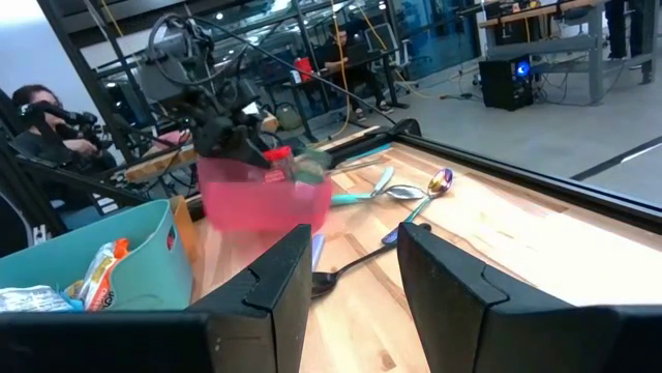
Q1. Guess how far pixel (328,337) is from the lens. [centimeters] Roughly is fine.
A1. ~32 cm.

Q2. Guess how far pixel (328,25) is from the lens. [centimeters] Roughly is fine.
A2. ~419 cm.

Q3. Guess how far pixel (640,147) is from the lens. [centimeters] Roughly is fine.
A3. ~202 cm.

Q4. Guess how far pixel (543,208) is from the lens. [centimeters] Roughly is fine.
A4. ~39 cm.

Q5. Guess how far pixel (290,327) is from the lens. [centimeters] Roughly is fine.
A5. ~7 cm.

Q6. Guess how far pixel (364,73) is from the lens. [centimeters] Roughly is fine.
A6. ~490 cm.

